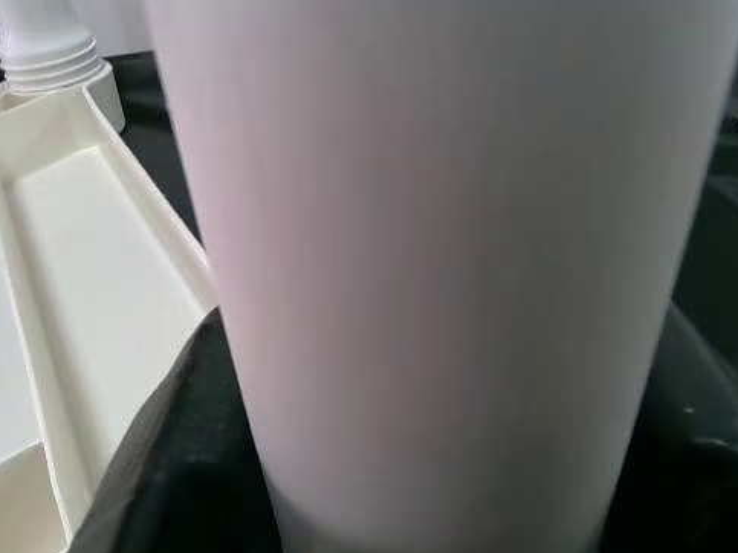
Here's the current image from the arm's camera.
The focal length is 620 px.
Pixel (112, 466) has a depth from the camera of 6.2 centimeters.
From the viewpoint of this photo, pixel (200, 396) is 6.3 centimeters away.
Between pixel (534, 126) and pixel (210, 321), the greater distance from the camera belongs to pixel (210, 321).
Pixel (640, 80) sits 4.6 centimeters from the camera.
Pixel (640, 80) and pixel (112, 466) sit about 5.9 centimeters from each other.
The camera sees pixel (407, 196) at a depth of 4.8 centimeters.
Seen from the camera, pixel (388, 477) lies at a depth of 5.4 centimeters.
